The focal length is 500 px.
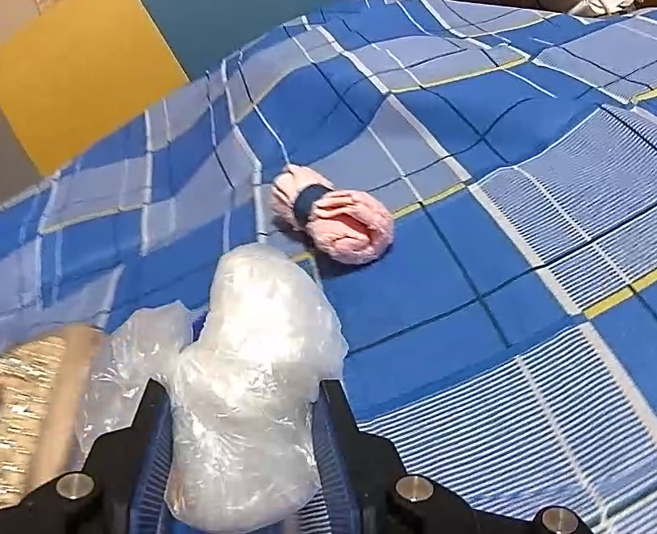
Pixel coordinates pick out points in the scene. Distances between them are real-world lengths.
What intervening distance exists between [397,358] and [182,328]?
0.17 metres

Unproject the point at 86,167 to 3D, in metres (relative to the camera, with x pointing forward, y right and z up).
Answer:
(0.751, -0.401, 0.169)

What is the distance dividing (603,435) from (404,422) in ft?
0.33

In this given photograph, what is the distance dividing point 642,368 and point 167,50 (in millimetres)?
928

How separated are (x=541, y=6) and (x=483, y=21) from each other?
0.38 metres

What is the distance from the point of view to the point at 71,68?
84.0 centimetres

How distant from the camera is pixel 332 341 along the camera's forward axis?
13.1 centimetres

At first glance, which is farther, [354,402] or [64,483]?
[354,402]

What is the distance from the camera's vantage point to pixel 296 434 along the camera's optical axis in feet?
0.38

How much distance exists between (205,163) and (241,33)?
1.306 feet

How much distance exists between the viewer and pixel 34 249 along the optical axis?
621mm

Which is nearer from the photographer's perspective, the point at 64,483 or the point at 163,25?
the point at 64,483

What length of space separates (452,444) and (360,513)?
0.522 ft

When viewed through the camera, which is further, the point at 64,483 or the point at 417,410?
the point at 417,410

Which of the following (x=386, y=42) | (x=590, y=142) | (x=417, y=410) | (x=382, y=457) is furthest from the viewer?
(x=386, y=42)

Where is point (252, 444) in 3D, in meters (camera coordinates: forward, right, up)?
(0.112, -0.017, -0.042)

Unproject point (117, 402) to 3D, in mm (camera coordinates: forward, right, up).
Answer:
(119, -54, -36)

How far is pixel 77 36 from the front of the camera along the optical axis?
825 millimetres

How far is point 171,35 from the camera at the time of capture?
2.801 ft

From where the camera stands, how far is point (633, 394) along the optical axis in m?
0.19

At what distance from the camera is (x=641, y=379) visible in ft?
0.64

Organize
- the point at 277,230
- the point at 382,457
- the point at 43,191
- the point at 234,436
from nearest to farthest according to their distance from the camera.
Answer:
the point at 382,457
the point at 234,436
the point at 277,230
the point at 43,191

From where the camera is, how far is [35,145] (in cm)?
87.6
